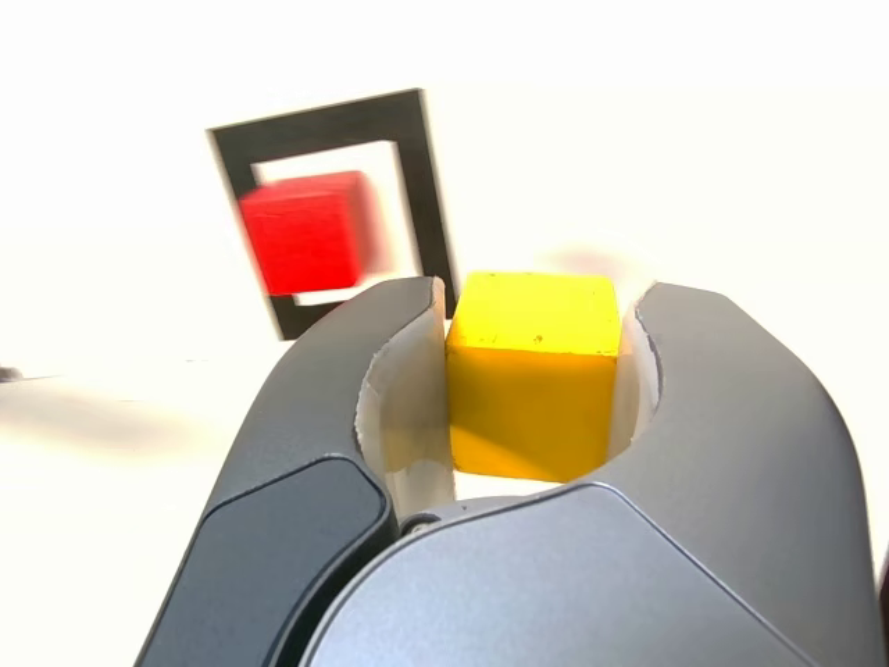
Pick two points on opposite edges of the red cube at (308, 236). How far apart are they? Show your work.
True size ~ 4.8 cm
Edge pixels: (302, 178), (315, 290)
Size in pixels = sqrt((315 - 302)**2 + (290 - 178)**2) = 113 px
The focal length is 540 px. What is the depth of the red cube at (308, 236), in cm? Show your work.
Depth = focal length * true size / size in pixels = 540 * 4.8 / 113 = 22.9 cm
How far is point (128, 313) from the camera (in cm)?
28.3
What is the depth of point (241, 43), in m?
0.220
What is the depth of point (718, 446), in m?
0.065
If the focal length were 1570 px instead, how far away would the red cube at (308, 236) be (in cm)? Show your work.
Depth = focal length * true size / size in pixels = 1570 * 4.8 / 113 = 66.7 cm
